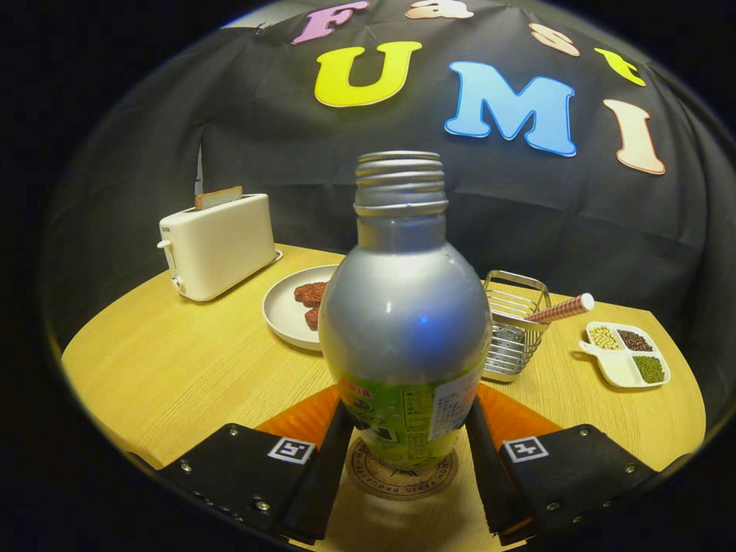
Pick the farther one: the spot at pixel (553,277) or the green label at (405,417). spot at pixel (553,277)
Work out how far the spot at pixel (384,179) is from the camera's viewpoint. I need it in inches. 2.7
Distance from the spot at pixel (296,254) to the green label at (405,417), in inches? 21.6
